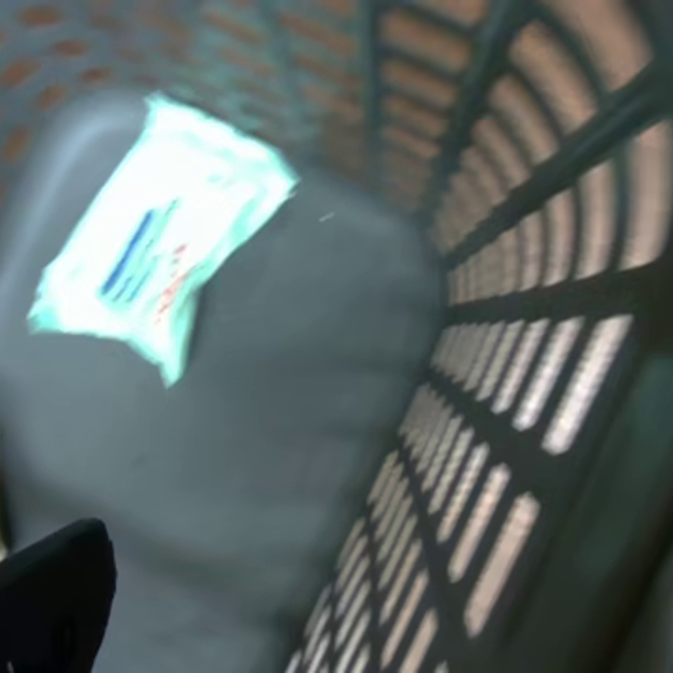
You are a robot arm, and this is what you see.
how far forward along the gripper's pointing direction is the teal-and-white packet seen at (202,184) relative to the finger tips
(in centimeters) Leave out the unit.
23.6
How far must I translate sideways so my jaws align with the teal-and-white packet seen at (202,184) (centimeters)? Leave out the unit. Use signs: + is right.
-10.0
